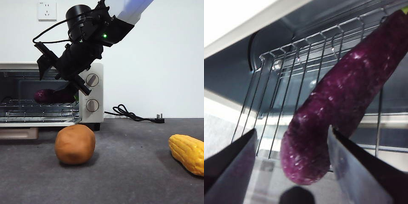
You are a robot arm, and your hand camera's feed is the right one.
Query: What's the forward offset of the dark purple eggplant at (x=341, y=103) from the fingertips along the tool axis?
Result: roughly 0.9 centimetres
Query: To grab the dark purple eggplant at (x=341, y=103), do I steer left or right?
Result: right
